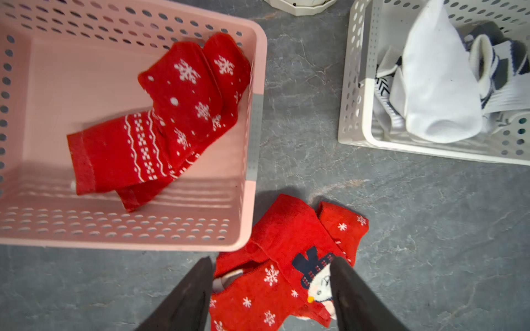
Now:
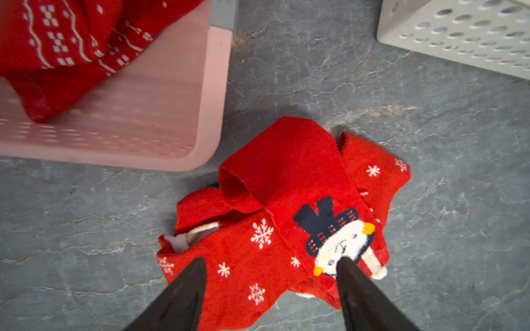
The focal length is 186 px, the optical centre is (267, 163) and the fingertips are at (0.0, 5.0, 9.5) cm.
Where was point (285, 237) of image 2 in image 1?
[286, 276]
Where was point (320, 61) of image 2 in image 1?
[303, 157]
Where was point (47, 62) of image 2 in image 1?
[142, 179]
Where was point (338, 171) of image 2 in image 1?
[319, 230]
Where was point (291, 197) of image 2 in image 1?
[288, 249]
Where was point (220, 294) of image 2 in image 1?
[245, 320]
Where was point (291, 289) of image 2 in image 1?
[293, 313]
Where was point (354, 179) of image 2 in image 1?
[330, 232]
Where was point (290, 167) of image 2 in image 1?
[287, 230]
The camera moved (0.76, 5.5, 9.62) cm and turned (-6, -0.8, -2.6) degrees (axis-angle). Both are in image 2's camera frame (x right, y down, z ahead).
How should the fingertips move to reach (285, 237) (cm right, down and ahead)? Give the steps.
In image 1: (286, 276)
Lens distortion: small, but non-square pixels can throw off triangulation
Depth: about 16.9 cm
Right of the camera: about 1.6 cm
Down from the camera: about 6.3 cm
From the fingertips = (right, down, depth) - fingertips = (1.6, 6.3, 16.9) - (0.0, 5.0, 9.5) = (1.6, 1.3, 7.4) cm
Is that point where the fingertips would close? no
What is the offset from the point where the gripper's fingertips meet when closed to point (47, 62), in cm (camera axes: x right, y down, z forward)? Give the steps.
In image 1: (142, 179)
Lens distortion: small
Without the rotation = (142, 179) rotated by (6, 0.8, 2.6) degrees = (146, 154)
Disparity in x = 146 - 47 = 99 px
Pixels from centre = 146 - 267 = -121 px
Depth = (focal length * move right - pixels from centre * move ahead) / disparity = (186 * 0.76 - (-121) * 9.62) / 99 = (141.36 - (-1164.02)) / 99 = 1305.38 / 99 = 13.2 cm
Right of the camera: about -15.6 cm
Down from the camera: about -6.8 cm
From the fingertips = (right, down, depth) - fingertips = (-15.6, -6.8, 13.2) - (0.0, 5.0, 9.5) = (-15.6, -11.8, 3.7) cm
Is that point where the fingertips would close? no
